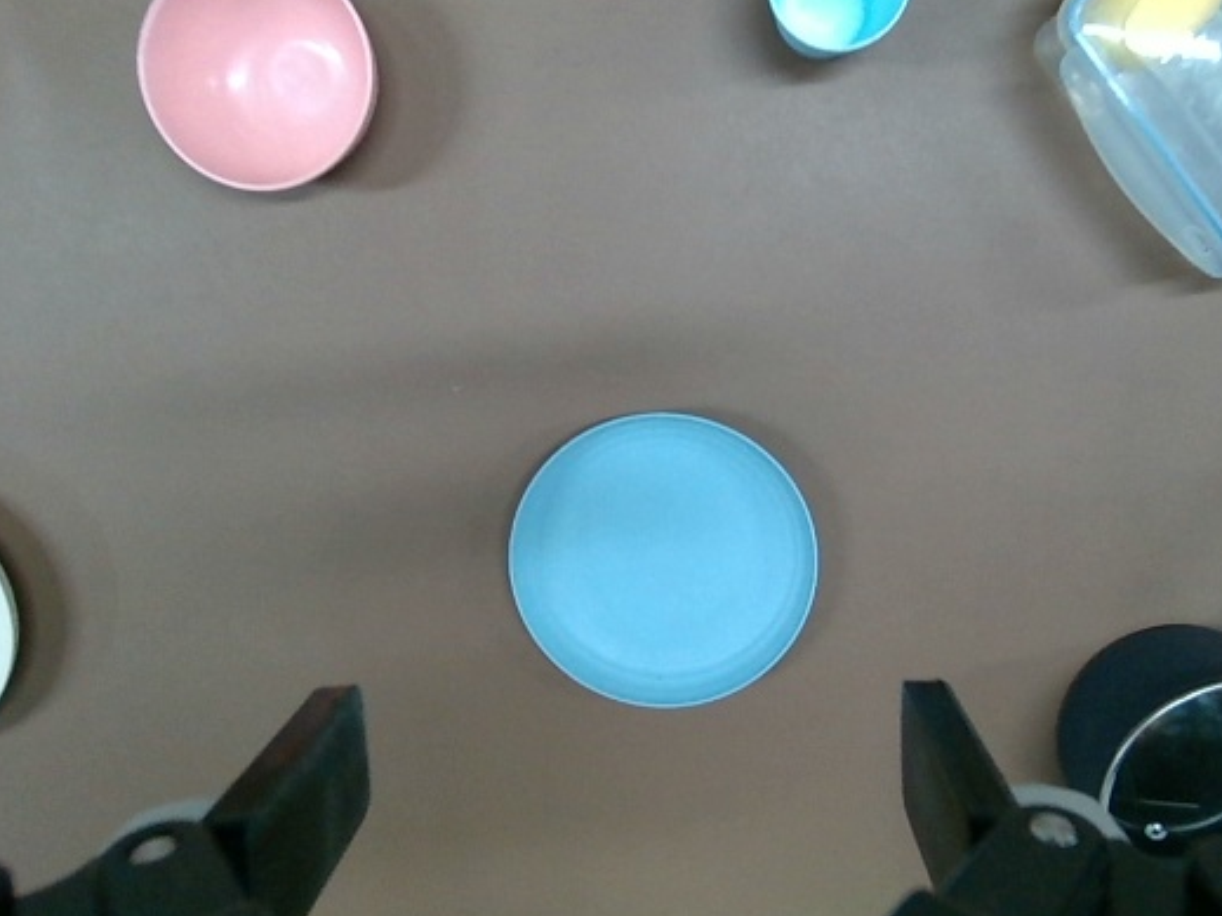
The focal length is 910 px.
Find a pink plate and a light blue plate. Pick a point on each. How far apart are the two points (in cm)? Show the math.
Pink plate: at (255, 52), depth ≈ 55.5 cm
Light blue plate: at (662, 542), depth ≈ 60.7 cm
Gap across the image ≈ 39.7 cm
Depth gap = 60.7 − 55.5 = 5.2 cm
Straight-line distance = √(gap across the image² + depth gap²) = √(39.7² + 5.2²) = 40.0 cm
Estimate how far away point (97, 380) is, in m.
0.603
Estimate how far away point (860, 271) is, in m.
0.578
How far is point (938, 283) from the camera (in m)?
0.577
